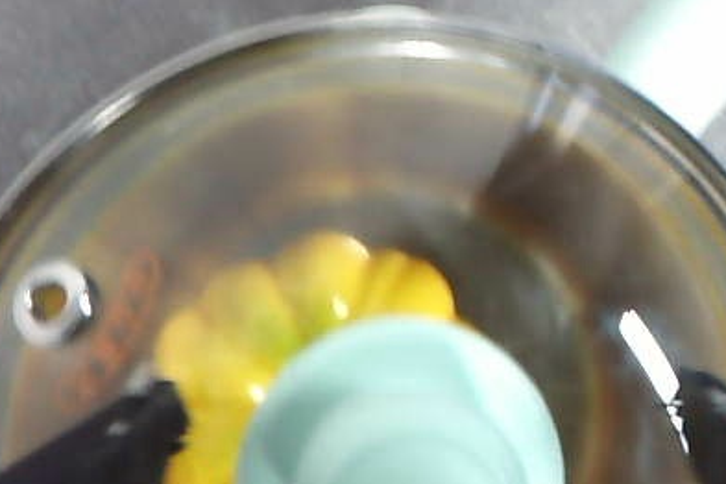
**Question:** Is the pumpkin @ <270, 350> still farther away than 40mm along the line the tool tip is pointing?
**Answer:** no

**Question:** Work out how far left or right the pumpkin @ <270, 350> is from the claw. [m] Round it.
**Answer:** left by 0.03m

